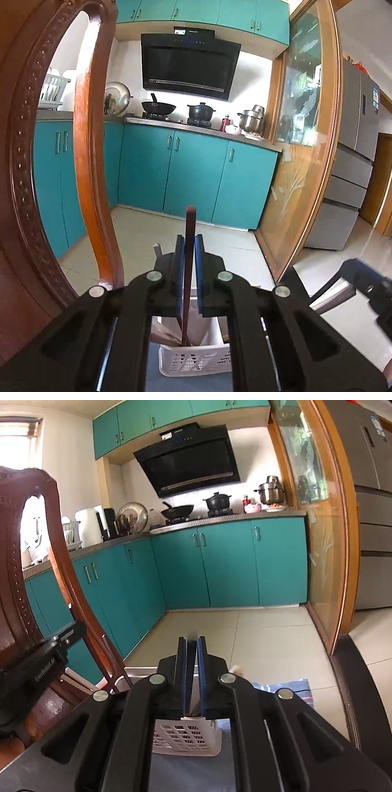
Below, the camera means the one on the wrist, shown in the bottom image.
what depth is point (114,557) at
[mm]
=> Depth: 1128 mm.
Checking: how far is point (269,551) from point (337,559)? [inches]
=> I'd say 24.4 in.
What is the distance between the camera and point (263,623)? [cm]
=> Around 134.6 cm.
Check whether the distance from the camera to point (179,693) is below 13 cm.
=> Yes
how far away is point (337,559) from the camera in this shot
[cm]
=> That's 76.0 cm.
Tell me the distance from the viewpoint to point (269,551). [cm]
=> Point (269,551) sits about 133.4 cm away.
